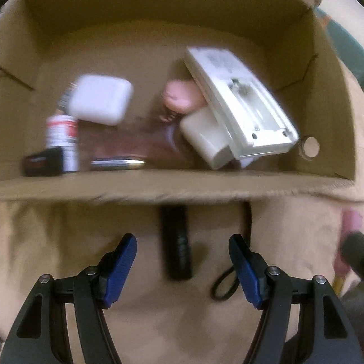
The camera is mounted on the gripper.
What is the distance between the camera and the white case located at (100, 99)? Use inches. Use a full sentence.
The white case located at (100, 99) sits 4.4 inches from the camera.

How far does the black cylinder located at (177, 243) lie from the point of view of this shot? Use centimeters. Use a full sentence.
The estimated depth of the black cylinder located at (177, 243) from the camera is 12.3 centimeters.

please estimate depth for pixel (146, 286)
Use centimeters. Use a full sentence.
Pixel (146, 286) has a depth from the camera of 11.4 centimeters.

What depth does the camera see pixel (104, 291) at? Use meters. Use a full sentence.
From the lens, pixel (104, 291) is about 0.060 meters away.

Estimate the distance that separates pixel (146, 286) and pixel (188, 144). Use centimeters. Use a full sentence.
Between pixel (146, 286) and pixel (188, 144), the distance is 11.8 centimeters.

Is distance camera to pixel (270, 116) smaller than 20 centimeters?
Yes

